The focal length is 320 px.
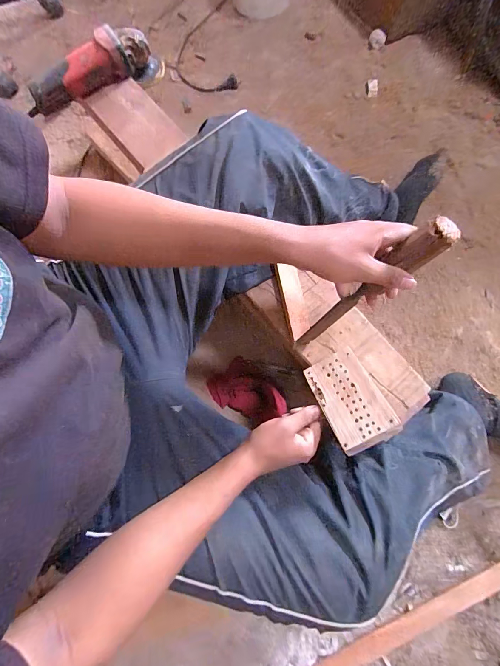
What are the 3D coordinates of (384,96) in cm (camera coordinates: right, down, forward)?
(35.7, -63.1, 85.7)

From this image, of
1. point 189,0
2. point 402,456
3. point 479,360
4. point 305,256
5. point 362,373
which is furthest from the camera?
point 189,0

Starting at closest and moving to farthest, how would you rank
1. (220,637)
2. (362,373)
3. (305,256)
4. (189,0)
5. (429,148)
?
(305,256)
(362,373)
(220,637)
(429,148)
(189,0)

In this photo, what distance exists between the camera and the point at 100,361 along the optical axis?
328 millimetres

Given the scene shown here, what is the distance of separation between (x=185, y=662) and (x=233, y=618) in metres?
0.119

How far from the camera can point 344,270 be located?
32.1 centimetres

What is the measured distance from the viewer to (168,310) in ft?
1.488

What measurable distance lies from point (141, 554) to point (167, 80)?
44.33 inches

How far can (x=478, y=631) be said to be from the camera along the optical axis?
611 millimetres

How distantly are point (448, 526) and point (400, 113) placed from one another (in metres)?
0.983

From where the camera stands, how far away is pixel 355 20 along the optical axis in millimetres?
898

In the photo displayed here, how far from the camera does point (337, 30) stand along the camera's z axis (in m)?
0.890

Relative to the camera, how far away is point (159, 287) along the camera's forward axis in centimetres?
43.9

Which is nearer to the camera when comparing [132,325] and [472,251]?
[132,325]

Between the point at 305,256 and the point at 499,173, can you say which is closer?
the point at 305,256

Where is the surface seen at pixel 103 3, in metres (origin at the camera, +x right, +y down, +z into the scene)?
(-0.473, -1.064, 1.037)

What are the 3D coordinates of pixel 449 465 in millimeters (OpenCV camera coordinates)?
(349, 232, 563)

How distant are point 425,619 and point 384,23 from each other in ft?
4.658

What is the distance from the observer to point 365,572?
1.322ft

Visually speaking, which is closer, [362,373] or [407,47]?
[362,373]

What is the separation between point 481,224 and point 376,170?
0.949 ft

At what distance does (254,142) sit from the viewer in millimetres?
444

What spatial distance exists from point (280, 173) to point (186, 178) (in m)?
0.139
